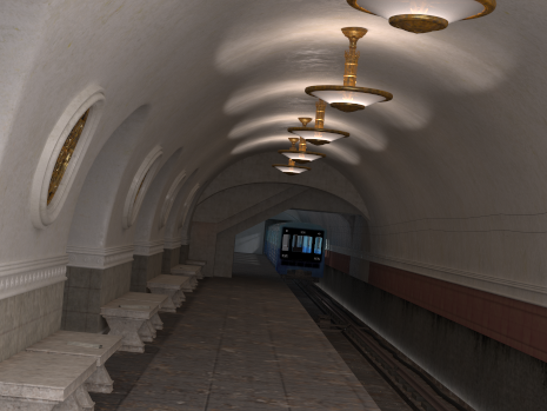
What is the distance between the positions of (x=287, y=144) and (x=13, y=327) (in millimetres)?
21026

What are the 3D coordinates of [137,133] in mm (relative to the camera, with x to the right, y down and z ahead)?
(-1581, -830, 12016)

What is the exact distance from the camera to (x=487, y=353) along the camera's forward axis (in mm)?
16718

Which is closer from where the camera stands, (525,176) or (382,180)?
(525,176)

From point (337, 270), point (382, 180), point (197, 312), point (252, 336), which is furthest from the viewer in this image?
point (337, 270)

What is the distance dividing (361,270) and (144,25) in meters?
26.5

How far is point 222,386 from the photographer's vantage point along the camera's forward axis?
10.6m

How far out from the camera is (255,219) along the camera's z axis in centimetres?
3362

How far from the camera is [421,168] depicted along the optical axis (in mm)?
19855

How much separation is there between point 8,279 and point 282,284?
25007 mm

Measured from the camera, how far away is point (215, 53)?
11417 millimetres

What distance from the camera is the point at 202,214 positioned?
32.0 m

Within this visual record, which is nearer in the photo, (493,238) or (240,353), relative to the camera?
(240,353)

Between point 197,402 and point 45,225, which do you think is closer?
point 45,225

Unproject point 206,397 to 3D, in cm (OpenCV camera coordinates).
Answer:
(-64, 181, 983)

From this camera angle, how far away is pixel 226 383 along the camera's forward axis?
35.6 feet

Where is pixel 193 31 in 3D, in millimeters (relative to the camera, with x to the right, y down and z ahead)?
(-740, -1606, 9605)

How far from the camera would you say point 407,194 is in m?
23.0

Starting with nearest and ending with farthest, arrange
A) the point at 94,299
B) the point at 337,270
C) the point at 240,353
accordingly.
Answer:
the point at 94,299, the point at 240,353, the point at 337,270

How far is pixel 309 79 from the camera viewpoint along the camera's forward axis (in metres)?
16.1

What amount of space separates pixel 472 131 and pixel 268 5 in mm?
5412

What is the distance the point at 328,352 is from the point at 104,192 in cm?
415

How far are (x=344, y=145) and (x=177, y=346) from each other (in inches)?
480
